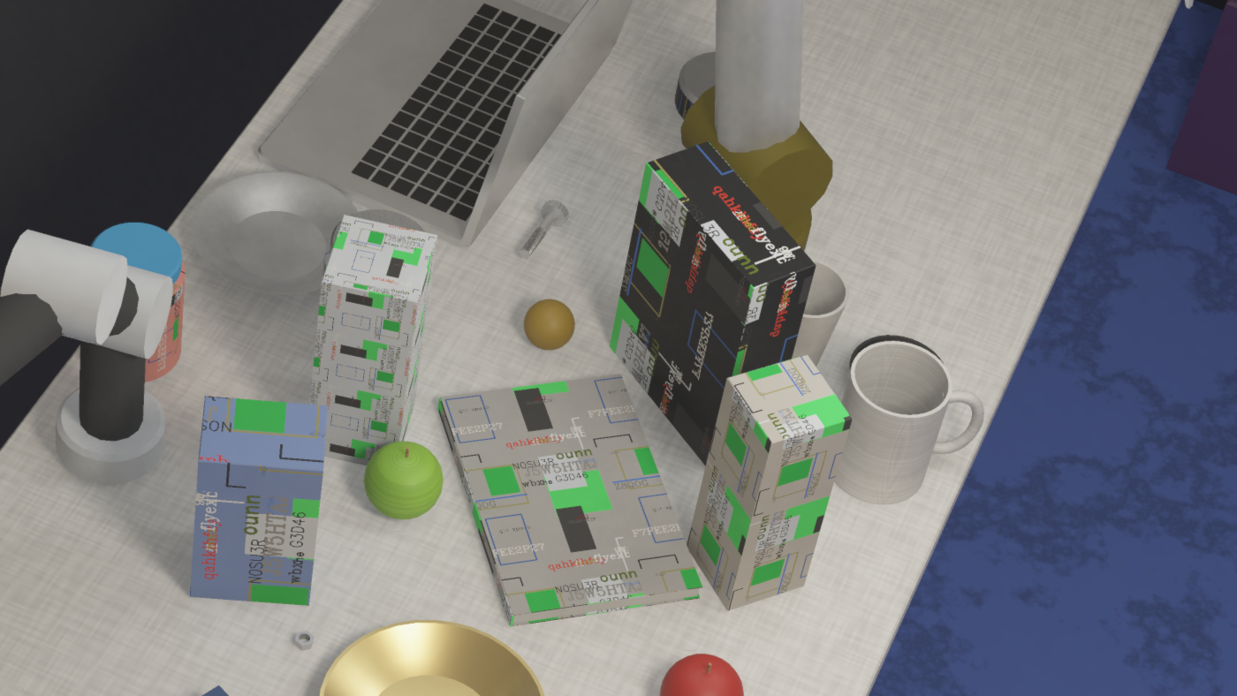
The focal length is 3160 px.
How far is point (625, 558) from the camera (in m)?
2.482
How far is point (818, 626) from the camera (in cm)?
248.2
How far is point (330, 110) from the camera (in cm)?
278.6
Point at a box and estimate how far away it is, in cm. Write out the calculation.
Pixel: (371, 335)
Edges: (317, 335), (422, 349)
Apparent span = sqrt((422 - 317)^2 + (349 - 335)^2) = 106 px
Real span: about 8.4 cm
Distance = focal length * real span / apparent span = 3160 * 8.4 / 106 = 250.4 cm
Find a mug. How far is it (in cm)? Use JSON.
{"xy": [897, 421], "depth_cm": 250.3}
